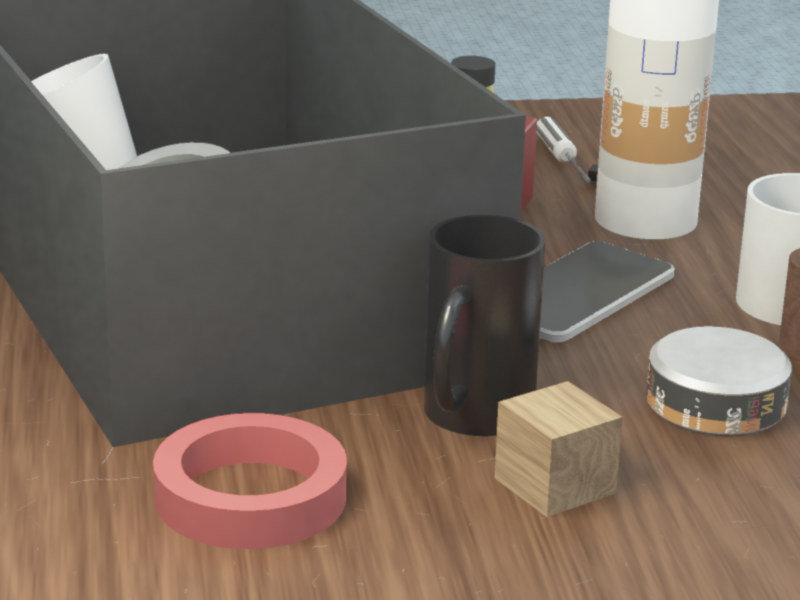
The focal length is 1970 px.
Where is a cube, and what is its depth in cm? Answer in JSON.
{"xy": [557, 448], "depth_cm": 106.3}
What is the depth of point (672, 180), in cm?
141.1
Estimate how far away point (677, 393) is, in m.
1.161
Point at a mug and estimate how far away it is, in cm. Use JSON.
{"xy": [481, 319], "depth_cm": 112.6}
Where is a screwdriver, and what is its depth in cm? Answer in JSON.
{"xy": [558, 143], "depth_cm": 155.6}
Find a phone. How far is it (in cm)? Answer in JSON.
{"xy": [594, 287], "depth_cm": 133.1}
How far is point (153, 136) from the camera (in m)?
1.484
